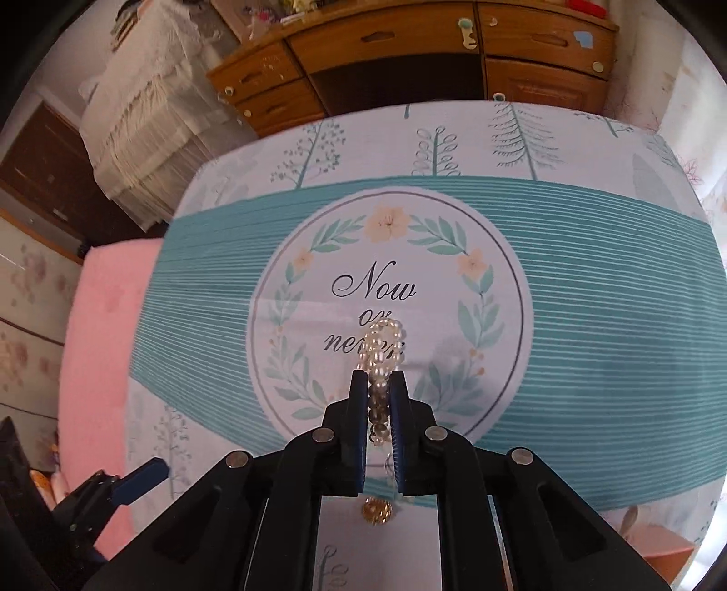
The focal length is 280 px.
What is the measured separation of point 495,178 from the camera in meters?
0.182

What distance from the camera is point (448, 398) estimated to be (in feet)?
0.494

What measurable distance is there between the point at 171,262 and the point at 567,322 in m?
0.410

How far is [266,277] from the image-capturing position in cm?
21.8

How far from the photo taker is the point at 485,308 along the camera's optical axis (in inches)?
6.26

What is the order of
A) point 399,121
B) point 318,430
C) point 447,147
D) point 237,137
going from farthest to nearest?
point 237,137
point 399,121
point 447,147
point 318,430

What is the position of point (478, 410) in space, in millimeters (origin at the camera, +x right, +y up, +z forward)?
(59, -55, 143)

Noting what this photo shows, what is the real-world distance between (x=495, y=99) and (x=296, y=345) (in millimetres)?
779

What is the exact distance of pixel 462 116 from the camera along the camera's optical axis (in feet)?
0.699

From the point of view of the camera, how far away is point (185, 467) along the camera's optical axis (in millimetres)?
191

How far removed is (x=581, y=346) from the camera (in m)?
0.133

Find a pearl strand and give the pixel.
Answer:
(384,339)

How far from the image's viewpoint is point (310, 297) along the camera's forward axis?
7.80 inches

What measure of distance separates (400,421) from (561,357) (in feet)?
0.372

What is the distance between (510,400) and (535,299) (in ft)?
0.206

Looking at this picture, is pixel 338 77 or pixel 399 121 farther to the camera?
pixel 338 77

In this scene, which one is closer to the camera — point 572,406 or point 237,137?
point 572,406

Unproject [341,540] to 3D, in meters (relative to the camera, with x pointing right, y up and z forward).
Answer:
(-0.023, -0.152, 0.139)
